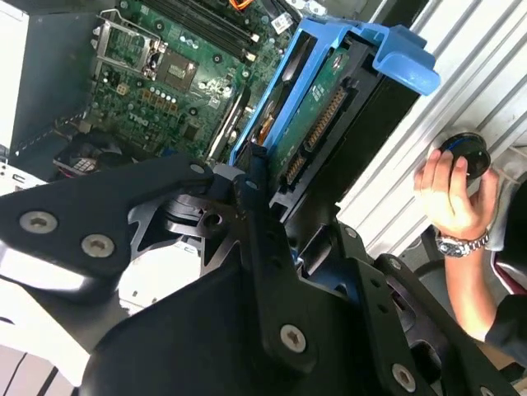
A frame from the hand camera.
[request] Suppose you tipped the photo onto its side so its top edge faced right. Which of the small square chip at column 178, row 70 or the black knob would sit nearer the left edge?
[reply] the black knob
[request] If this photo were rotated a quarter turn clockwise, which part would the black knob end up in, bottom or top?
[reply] bottom
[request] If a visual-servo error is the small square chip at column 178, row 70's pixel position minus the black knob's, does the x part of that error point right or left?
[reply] left
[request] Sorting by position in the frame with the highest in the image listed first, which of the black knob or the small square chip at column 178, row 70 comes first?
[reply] the small square chip
